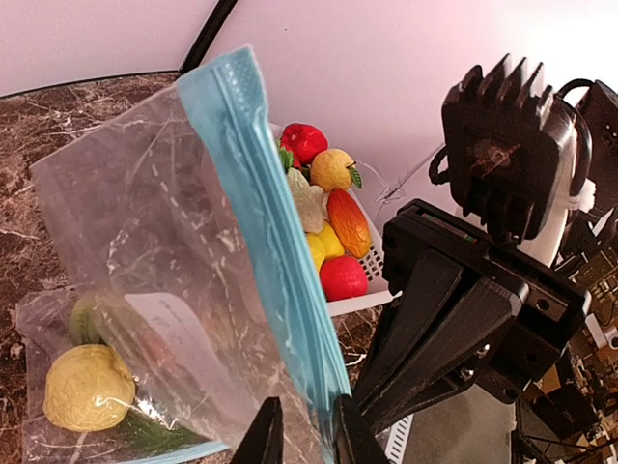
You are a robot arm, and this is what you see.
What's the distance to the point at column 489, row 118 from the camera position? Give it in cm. ~6.9 cm
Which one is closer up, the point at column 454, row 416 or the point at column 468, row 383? the point at column 468, row 383
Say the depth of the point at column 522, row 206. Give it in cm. ~8.1 cm
